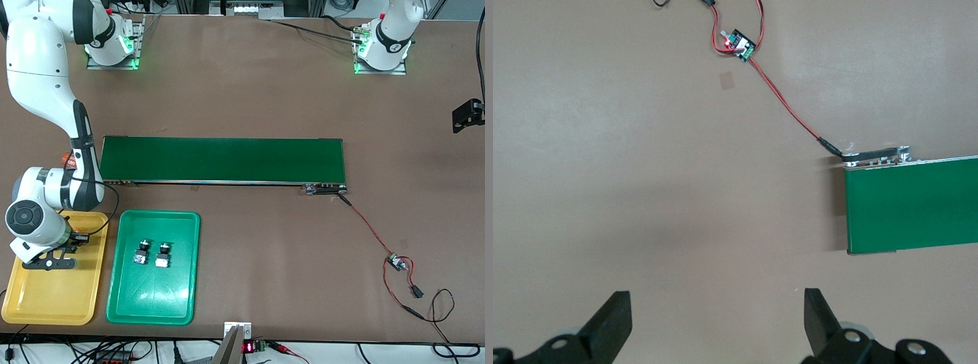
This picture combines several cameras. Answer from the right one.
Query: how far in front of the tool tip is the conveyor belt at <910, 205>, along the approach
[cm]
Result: 33.1 centimeters
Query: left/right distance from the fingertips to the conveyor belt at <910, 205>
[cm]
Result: 30.1 centimeters to the right
